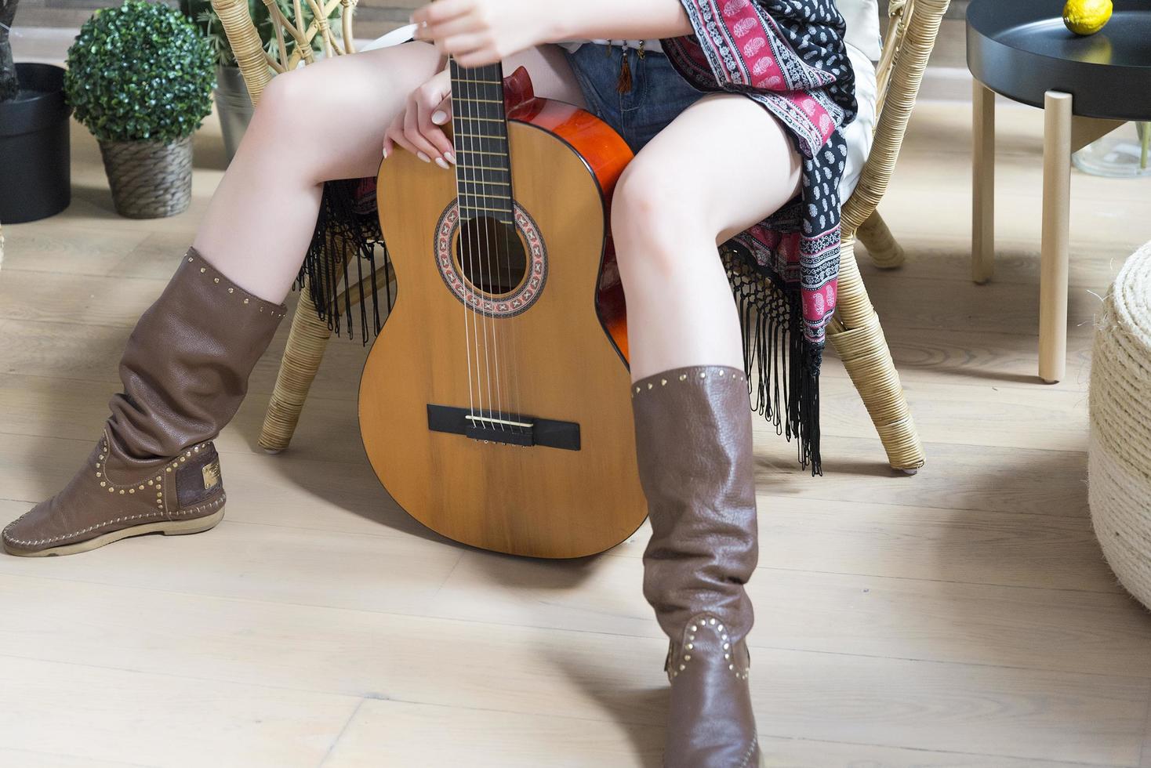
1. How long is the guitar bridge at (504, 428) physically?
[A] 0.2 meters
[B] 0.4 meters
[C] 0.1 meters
[A]
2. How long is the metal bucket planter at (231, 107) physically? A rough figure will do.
0.2 meters
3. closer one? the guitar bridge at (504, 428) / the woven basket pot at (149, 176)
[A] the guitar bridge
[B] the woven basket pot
[A]
